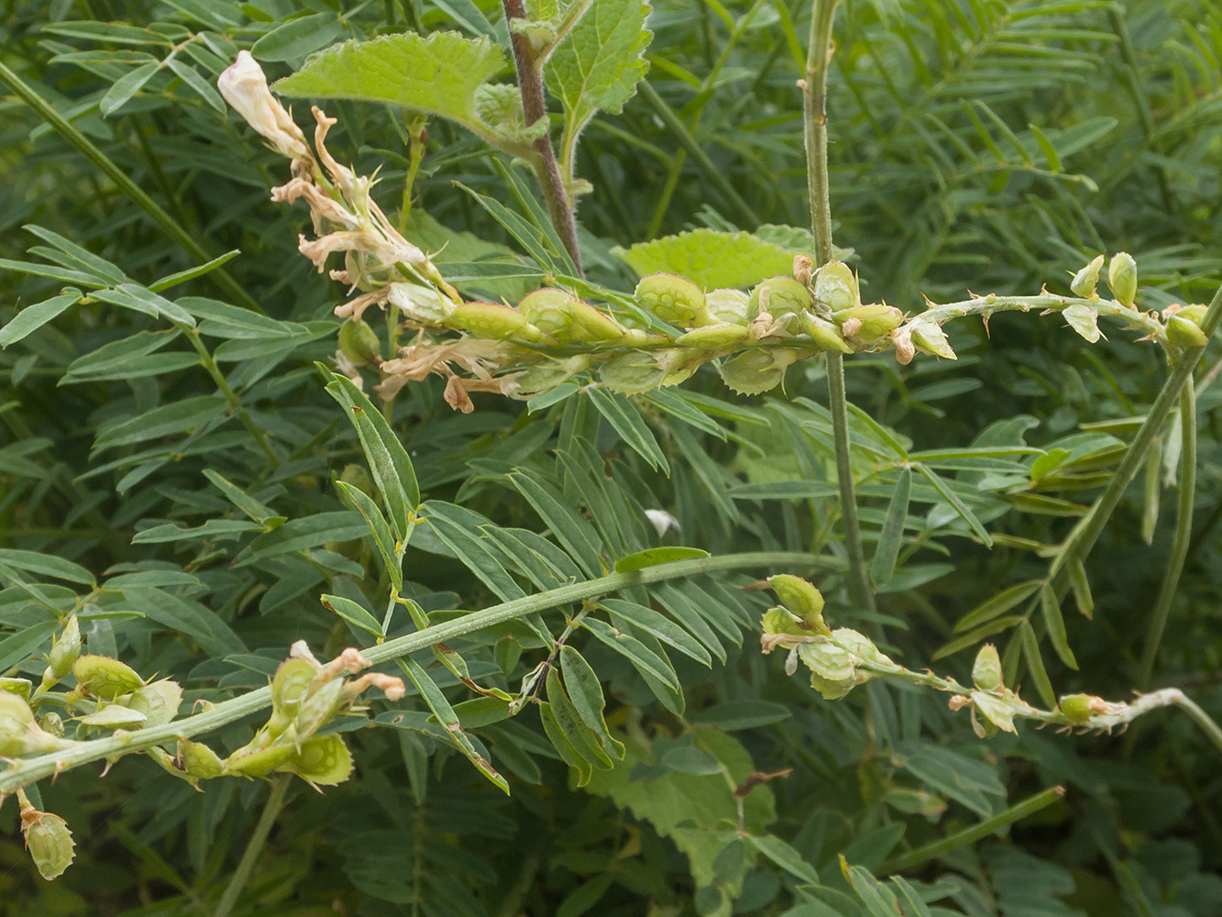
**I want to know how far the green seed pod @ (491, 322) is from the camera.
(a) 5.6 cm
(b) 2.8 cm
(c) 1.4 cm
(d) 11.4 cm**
(d) 11.4 cm

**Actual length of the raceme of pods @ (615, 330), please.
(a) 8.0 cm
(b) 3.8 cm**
(a) 8.0 cm

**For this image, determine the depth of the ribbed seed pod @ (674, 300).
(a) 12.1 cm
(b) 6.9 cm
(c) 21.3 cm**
(a) 12.1 cm

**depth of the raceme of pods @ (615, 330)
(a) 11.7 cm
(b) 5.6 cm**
(a) 11.7 cm

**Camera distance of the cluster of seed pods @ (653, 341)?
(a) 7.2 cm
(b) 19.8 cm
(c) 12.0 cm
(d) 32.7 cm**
(c) 12.0 cm

